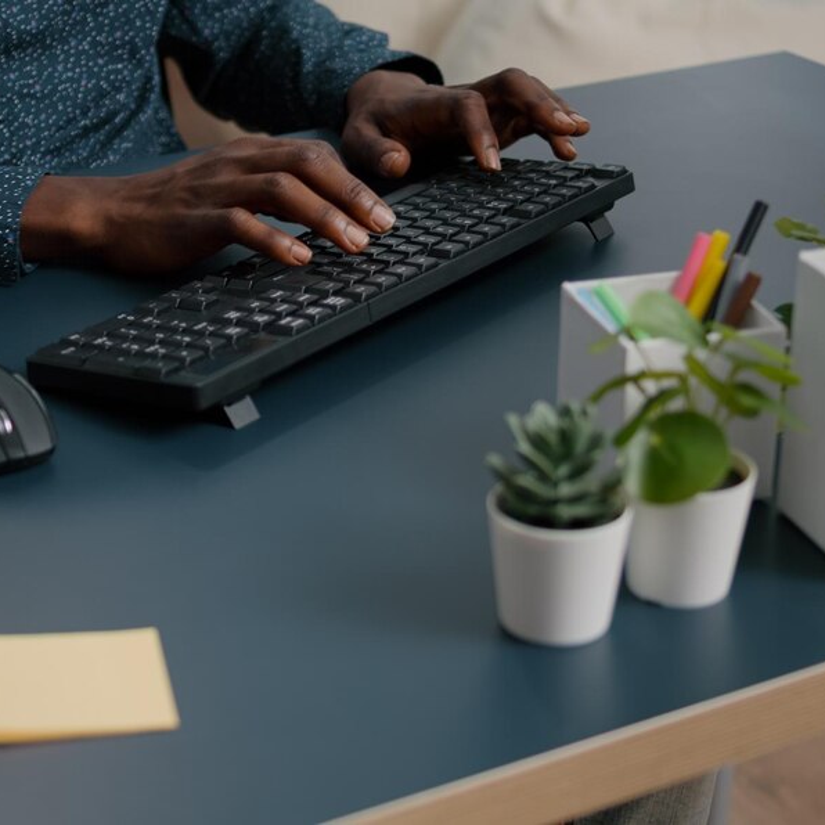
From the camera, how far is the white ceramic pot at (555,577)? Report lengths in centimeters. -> roughly 100.8 centimeters
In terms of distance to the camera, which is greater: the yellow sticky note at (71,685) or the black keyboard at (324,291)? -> the black keyboard
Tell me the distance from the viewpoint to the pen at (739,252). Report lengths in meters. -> roughly 1.118 meters
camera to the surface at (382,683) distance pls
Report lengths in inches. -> roughly 39.9 inches
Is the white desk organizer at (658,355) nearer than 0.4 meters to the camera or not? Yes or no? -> no
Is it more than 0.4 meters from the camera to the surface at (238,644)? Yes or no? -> yes
